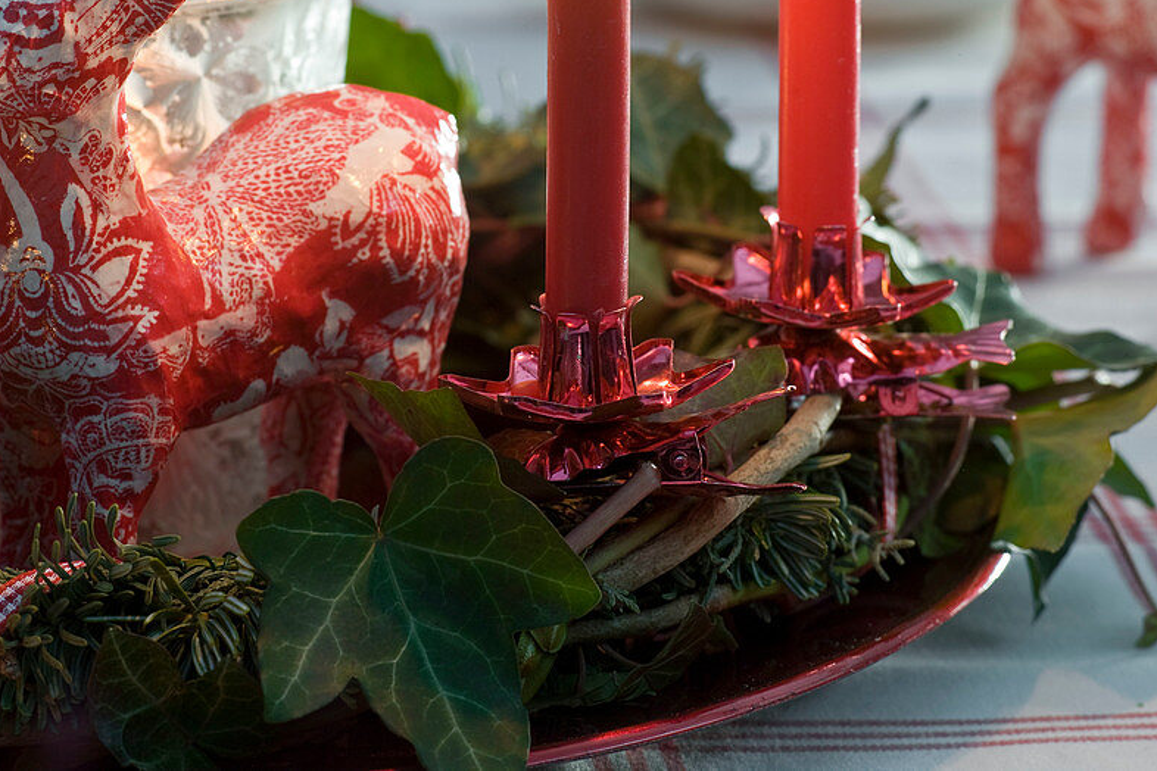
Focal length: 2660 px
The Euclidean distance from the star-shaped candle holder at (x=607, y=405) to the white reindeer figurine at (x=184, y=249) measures 69 millimetres.
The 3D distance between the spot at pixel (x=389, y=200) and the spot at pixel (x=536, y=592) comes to 71 millimetres.
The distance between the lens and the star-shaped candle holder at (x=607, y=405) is 398 millimetres.
